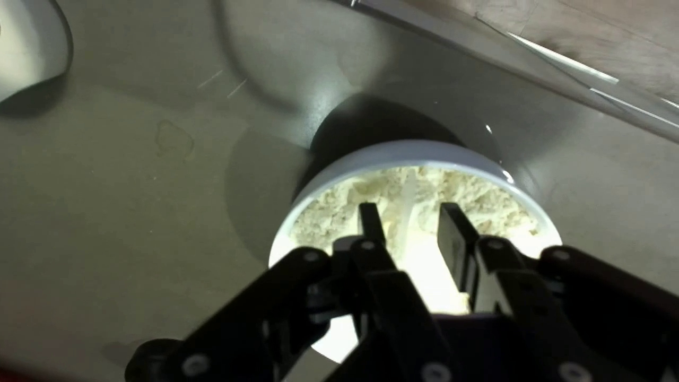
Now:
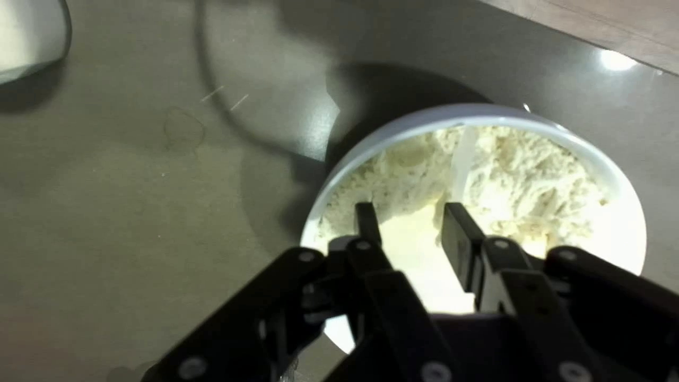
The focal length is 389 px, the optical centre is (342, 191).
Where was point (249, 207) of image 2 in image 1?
[231, 210]
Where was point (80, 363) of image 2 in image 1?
[76, 337]
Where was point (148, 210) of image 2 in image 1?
[141, 209]
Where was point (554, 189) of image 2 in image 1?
[489, 220]
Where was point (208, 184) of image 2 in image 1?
[195, 189]
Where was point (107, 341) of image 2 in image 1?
[101, 319]
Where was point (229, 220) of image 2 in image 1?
[214, 221]
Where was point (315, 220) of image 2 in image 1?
[285, 234]
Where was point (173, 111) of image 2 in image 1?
[164, 124]
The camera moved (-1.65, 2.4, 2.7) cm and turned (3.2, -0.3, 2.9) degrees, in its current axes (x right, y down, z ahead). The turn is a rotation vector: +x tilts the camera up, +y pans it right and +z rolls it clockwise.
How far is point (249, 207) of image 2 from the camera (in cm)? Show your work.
Match in image 1: (231, 210)
Lens distortion: small
With the camera's turn undone = (231, 210) rotated by (-3.2, 0.3, -2.9) degrees = (234, 237)
Parallax in y = 237 − 207 = 30 px
Pixels from centre = 237 − 191 = 46 px
Depth = (focal length × move down − pixels from centre × move ahead) / parallax = (389 × 2.4 − 46 × 2.7) / 30 = (933.6 − 124.2) / 30 = 809.4 / 30 = 27.0 cm
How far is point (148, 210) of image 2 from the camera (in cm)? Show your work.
Match in image 1: (141, 209)
Lens distortion: small
With the camera's turn undone = (141, 209) rotated by (-3.2, 0.3, -2.9) degrees = (144, 241)
Parallax in y = 241 − 210 = 31 px
Pixels from centre = 241 − 191 = 50 px
Depth = (focal length × move down − pixels from centre × move ahead) / parallax = (389 × 2.4 − 50 × 2.7) / 31 = (933.6 − 135) / 31 = 798.6 / 31 = 25.8 cm
